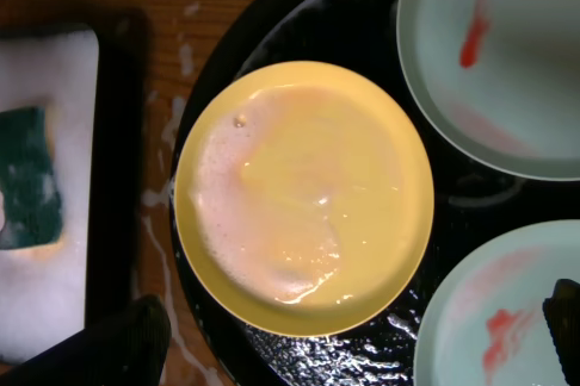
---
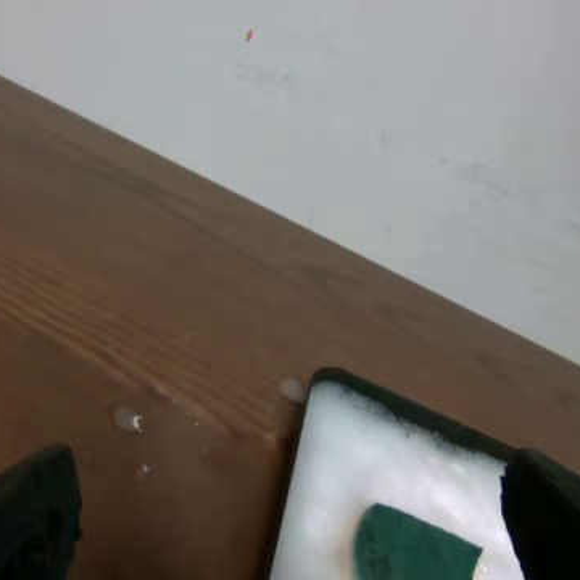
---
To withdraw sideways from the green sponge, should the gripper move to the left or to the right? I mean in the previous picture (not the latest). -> right
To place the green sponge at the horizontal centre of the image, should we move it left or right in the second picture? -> left
